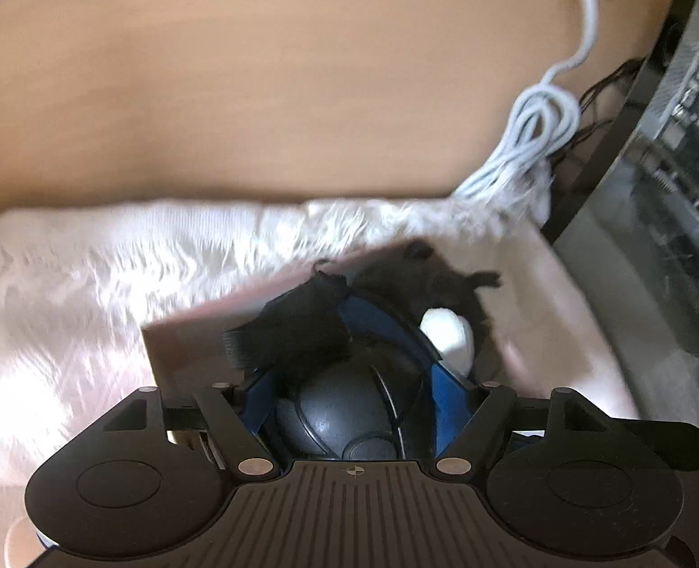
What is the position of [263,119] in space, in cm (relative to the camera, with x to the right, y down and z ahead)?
(-5.3, -10.0, 18.6)

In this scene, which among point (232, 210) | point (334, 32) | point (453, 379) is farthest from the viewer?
point (232, 210)

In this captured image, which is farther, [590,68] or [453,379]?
[590,68]

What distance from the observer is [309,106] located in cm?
19.0

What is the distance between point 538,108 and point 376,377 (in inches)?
8.71

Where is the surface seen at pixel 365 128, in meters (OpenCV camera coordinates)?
(0.010, -0.106, 0.215)

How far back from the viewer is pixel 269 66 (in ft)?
0.525

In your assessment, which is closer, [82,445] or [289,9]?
[82,445]

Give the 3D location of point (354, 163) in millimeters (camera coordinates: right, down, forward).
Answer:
(3, -86, 235)

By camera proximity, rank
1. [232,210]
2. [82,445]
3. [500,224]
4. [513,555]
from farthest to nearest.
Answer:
1. [500,224]
2. [232,210]
3. [82,445]
4. [513,555]

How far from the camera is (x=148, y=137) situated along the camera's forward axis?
0.163 m

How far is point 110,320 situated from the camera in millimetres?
171

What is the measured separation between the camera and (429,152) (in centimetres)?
24.8

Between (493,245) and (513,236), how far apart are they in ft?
0.149

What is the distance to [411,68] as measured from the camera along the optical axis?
187 millimetres

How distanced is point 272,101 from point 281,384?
0.516 ft

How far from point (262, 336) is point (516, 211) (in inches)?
9.60

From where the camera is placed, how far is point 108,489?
0.148 ft

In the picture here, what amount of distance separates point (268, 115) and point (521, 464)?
8.17 inches

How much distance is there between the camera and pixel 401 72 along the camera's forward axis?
0.618ft

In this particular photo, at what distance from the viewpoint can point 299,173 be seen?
0.226 m

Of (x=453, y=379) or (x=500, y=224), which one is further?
(x=500, y=224)

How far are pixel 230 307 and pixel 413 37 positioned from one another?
0.193 meters
